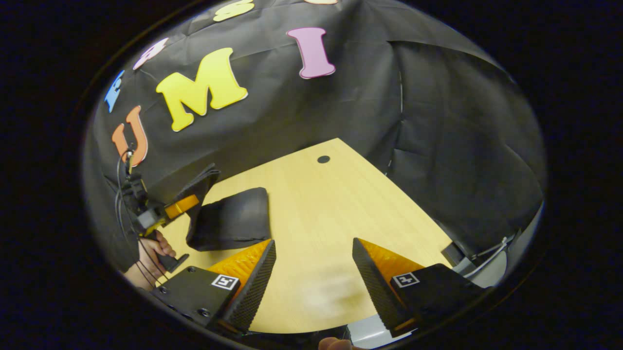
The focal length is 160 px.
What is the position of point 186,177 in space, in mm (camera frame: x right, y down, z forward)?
(-618, -7, 581)

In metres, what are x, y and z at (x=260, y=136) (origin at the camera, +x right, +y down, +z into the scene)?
(-0.217, -0.202, 0.608)

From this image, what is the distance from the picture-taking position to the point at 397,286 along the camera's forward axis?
59 millimetres

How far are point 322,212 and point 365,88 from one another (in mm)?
668

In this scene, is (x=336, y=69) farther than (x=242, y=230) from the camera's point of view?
Yes

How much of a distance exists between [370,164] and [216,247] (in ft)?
2.055

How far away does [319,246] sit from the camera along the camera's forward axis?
1.159 ft

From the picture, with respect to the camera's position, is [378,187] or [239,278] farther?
[378,187]

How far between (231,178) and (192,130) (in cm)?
32.5

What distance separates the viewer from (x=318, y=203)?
46.7 centimetres

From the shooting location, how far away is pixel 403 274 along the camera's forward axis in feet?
0.223

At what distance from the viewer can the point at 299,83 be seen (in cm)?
50.9

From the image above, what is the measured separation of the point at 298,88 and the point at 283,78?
0.257 ft

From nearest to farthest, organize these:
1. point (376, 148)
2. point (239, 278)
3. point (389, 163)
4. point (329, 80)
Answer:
point (239, 278) < point (329, 80) < point (376, 148) < point (389, 163)

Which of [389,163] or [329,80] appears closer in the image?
[329,80]

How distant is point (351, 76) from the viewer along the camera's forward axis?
1.793ft

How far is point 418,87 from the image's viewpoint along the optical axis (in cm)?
53.2

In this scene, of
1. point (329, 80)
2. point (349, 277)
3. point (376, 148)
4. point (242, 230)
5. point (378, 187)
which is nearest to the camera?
point (349, 277)

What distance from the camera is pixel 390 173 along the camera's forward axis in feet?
3.434

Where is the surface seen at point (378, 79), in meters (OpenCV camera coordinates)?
(0.329, -0.563, 0.578)

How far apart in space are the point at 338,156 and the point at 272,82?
43.2 centimetres

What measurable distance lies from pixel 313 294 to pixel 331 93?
78.9cm

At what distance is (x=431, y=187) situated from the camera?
2.675 feet
